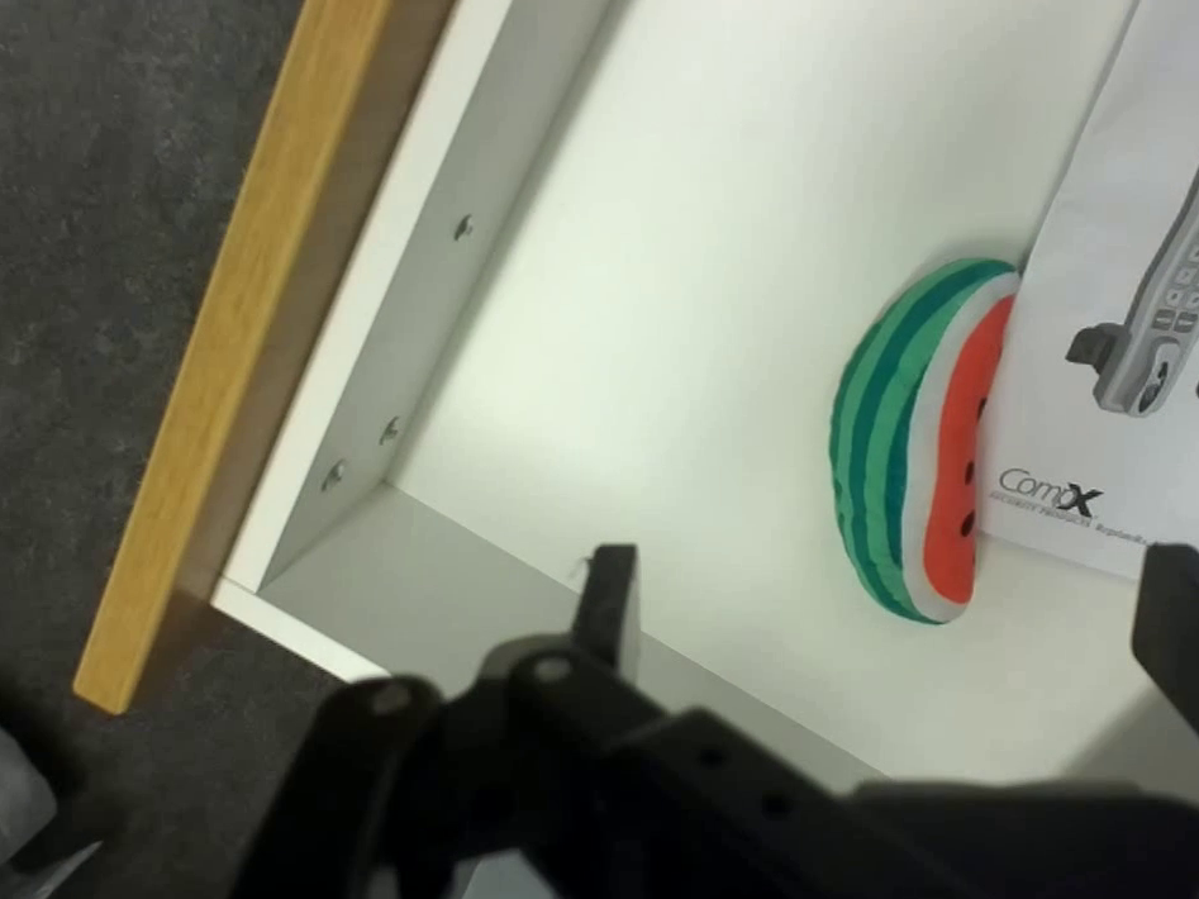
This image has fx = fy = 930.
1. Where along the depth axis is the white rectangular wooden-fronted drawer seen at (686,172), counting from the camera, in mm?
321
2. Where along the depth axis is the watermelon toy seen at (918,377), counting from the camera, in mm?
285
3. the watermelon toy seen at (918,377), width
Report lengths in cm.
4.7
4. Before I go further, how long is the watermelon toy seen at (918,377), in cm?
12.1
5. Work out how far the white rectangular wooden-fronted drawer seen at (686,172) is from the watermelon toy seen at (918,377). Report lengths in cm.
10.9
